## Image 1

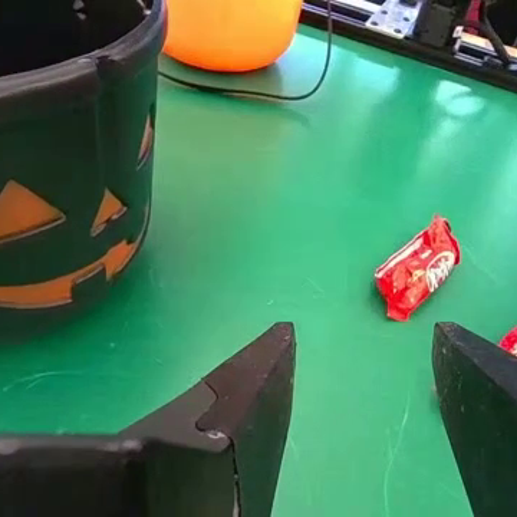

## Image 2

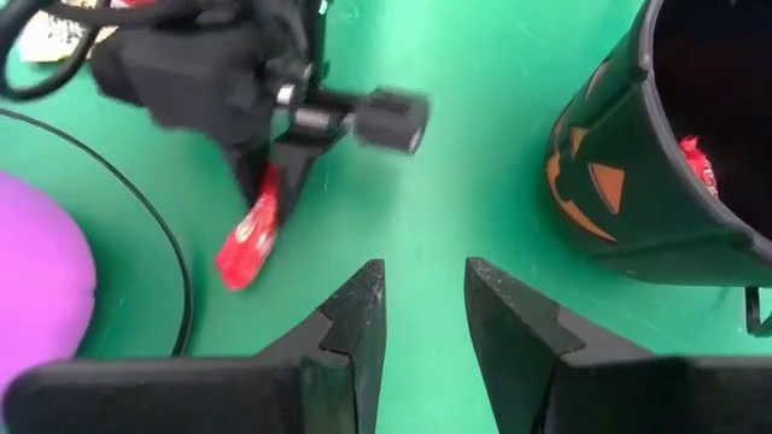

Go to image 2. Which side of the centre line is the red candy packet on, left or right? left
